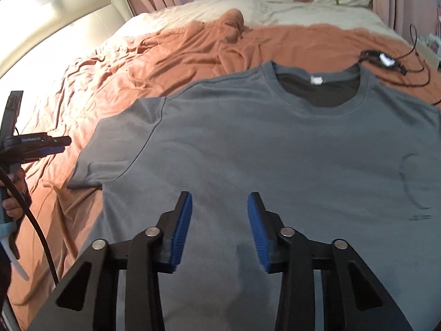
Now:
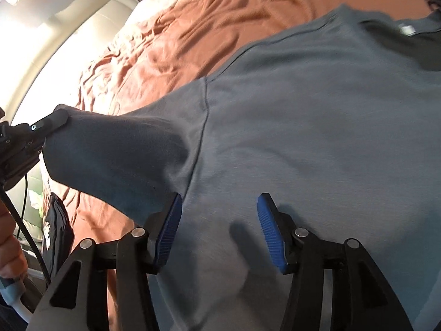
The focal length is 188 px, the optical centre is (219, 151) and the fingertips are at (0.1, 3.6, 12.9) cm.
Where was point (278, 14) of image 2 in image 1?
[225, 63]
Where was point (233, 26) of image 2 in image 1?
[194, 65]
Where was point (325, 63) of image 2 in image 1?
[239, 99]
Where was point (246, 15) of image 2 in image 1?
[206, 59]
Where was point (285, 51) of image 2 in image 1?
[218, 89]
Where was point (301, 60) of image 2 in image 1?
[225, 96]
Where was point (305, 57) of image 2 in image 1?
[228, 94]
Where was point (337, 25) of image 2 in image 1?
[259, 75]
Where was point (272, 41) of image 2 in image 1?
[212, 81]
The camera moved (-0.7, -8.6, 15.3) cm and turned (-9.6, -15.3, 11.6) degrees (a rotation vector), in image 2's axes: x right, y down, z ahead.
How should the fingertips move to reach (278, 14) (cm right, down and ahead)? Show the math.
In image 1: (225, 63)
Lens distortion: too large to triangulate
Depth ~ 17.7 cm
Right of the camera ~ 7.2 cm
Down from the camera ~ -16.8 cm
Offset = (right, down, depth) - fingertips = (7.2, -16.8, 17.7) - (0.1, 3.6, 12.9) = (7.1, -20.4, 4.8) cm
Would the fingertips close on that exact spot? no
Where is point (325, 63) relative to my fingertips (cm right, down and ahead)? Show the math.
In image 1: (239, 99)
Lens distortion: too large to triangulate
Depth ~ 13.5 cm
Right of the camera ~ 9.5 cm
Down from the camera ~ -7.9 cm
Offset = (right, down, depth) - fingertips = (9.5, -7.9, 13.5) - (0.1, 3.6, 12.9) = (9.4, -11.5, 0.6) cm
Would the fingertips close on that exact spot? no
